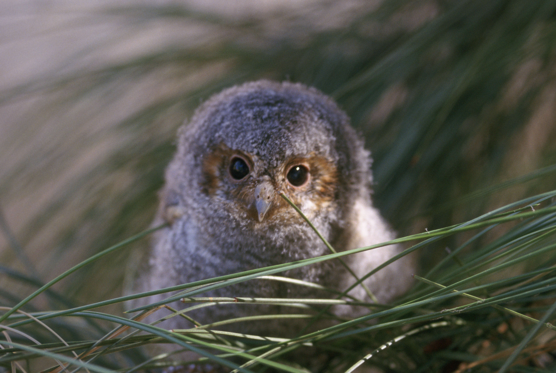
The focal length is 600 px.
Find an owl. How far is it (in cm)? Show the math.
Pixel: (255, 211)
Opposite edges: (133, 305), (362, 147)
Span in pixels = sqrt((362 - 133)^2 + (305 - 147)^2) = 278 px
True span ≈ 8.0 cm
Distance from the camera = focal length * true span / span in pixels = 600 * 8.0 / 278 = 17.3 cm
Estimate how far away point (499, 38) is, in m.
0.20
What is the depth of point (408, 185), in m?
0.22
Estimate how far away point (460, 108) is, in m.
0.22
